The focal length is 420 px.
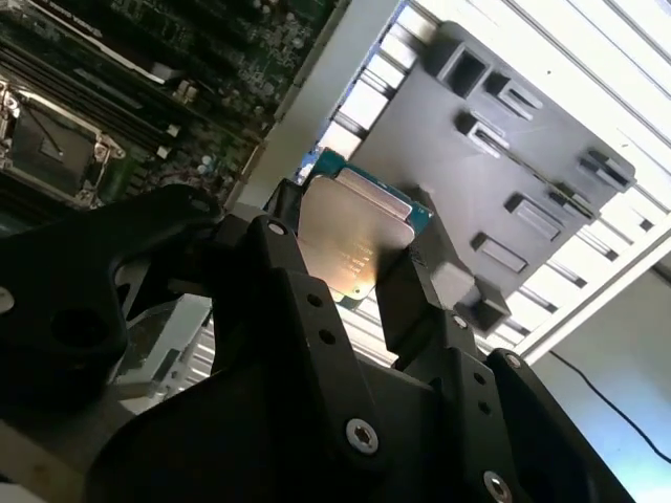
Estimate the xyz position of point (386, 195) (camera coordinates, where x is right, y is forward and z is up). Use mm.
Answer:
(17, 140, 19)

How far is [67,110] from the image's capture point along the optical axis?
0.325 metres

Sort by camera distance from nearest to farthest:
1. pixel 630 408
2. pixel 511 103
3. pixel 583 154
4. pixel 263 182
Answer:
pixel 263 182
pixel 511 103
pixel 583 154
pixel 630 408

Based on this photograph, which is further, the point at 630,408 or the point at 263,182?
the point at 630,408

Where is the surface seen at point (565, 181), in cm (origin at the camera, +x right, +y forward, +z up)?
(20.5, 36.6, 6.1)

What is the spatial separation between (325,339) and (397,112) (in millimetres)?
297

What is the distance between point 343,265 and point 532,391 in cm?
7.4

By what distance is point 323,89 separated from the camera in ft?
0.570

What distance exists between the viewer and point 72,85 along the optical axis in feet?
1.035

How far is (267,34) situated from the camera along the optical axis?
11.72 inches

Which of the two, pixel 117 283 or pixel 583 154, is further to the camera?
pixel 583 154

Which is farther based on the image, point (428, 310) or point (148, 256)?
point (428, 310)

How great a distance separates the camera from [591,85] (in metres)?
0.337

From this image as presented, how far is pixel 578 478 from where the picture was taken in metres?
0.083

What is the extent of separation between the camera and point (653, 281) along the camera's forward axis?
0.456 meters

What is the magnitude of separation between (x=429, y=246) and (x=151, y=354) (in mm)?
199

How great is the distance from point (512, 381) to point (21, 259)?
4.28 inches

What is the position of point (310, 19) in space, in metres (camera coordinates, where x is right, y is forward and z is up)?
(-0.017, 0.292, 0.164)

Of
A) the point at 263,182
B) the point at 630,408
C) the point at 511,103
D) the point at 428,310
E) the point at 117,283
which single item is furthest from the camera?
the point at 630,408

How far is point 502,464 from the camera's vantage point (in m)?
0.072

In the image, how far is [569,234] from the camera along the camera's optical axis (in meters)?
0.391

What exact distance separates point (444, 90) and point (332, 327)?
0.992 feet

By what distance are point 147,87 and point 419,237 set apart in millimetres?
237
